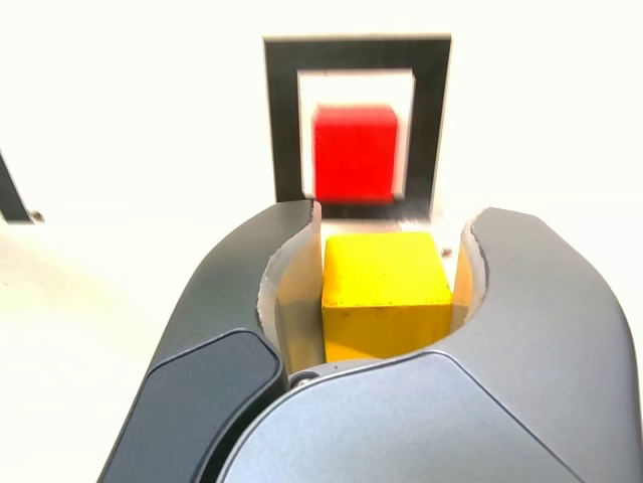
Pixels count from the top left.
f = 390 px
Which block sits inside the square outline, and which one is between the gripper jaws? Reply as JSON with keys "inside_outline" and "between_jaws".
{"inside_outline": "red block", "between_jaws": "yellow block"}
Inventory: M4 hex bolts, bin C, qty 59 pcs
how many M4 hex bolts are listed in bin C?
59 pcs
Tell me the distance from the viewpoint to the red cube at <356, 151>.
~19.6 centimeters
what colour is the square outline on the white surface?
Black
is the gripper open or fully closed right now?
Open, around a block
